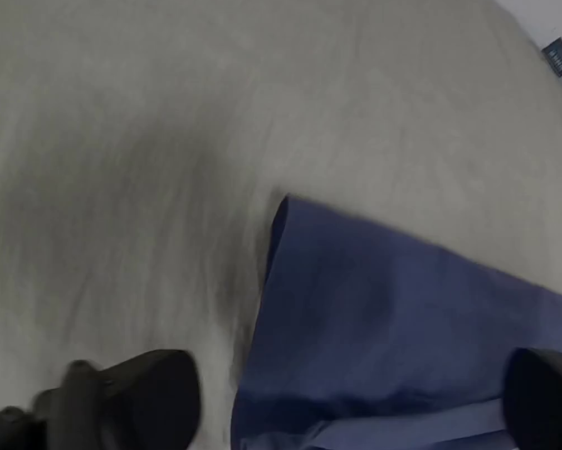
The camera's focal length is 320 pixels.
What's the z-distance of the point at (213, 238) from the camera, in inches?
5.7 inches
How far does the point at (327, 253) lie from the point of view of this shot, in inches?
6.4 inches
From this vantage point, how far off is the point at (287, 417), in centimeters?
13.2 centimeters
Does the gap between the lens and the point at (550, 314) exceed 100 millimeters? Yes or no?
Yes
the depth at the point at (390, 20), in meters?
0.268 meters
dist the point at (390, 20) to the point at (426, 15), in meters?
0.109 meters
